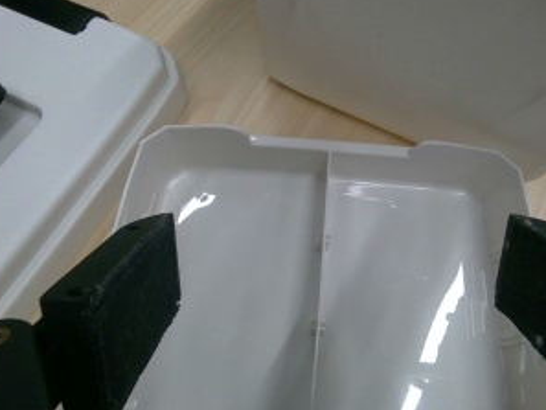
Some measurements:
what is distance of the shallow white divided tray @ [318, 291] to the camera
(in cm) 17.9
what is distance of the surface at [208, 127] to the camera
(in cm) 18.1
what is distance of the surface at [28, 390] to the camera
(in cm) 5.3
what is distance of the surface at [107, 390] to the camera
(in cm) 7.0
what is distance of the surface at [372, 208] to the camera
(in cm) 19.5
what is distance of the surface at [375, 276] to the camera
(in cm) 18.1
